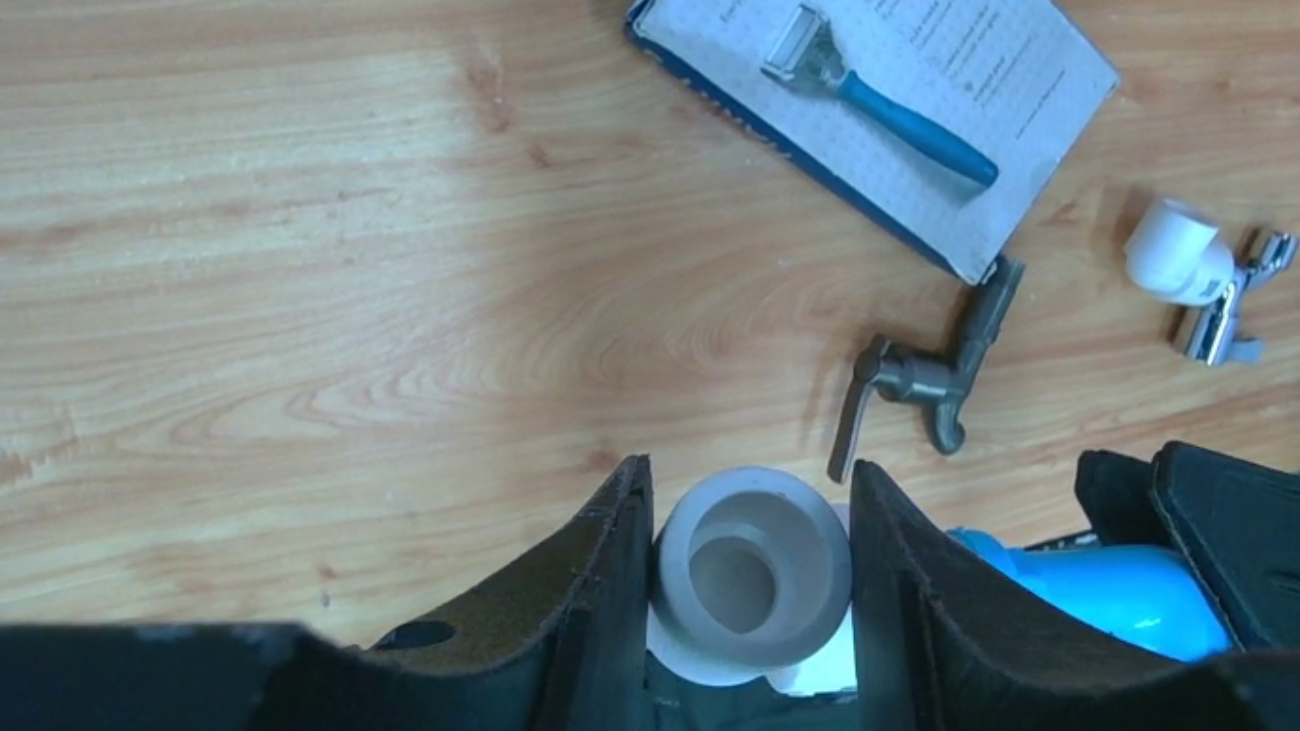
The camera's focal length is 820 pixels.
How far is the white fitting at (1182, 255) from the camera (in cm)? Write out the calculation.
Real size ≈ 4.5 cm
Opposite edges: (1156, 297), (1205, 219)
Size in the image = √((1205 − 1156)² + (297 − 219)²) = 92 px
Distance = focal length × real size ÷ size in the image = 820 × 4.5 ÷ 92 = 40.1 cm
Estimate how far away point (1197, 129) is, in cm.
42.8
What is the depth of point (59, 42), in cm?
26.8
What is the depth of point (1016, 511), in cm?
48.4
